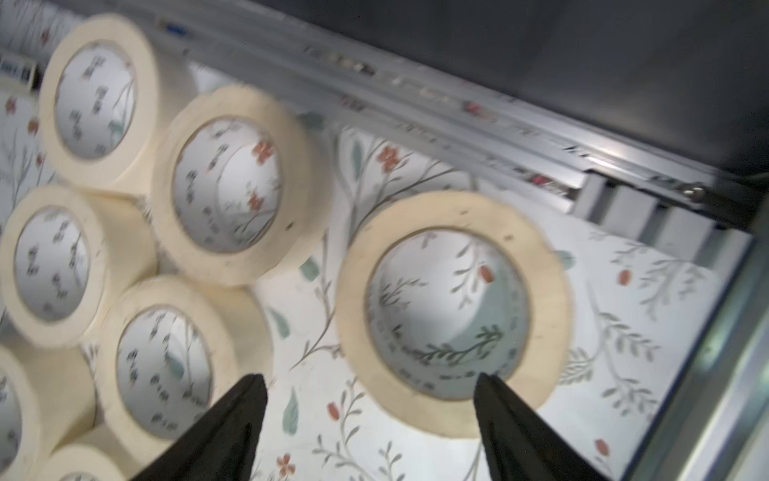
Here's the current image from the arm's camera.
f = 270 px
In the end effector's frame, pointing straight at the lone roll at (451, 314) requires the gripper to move down.
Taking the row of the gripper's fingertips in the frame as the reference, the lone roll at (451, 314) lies above it.
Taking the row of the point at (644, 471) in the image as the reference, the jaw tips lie above it.
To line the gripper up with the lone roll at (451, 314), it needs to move 0.05 m right.
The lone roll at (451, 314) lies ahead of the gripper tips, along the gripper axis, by 0.07 m.
